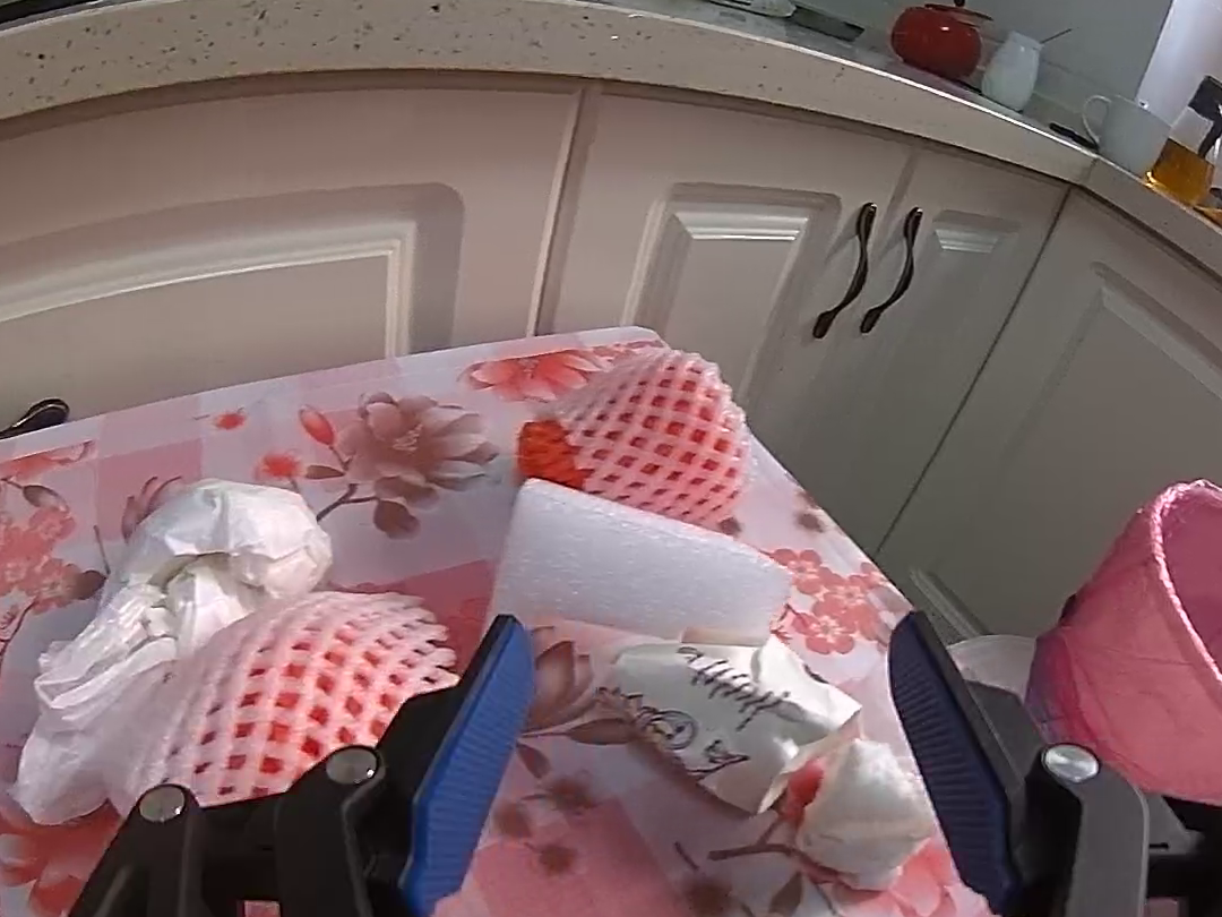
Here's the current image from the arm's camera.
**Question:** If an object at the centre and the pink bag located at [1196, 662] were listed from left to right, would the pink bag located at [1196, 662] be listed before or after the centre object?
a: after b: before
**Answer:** a

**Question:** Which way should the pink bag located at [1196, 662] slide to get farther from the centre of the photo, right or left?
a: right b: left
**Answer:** a

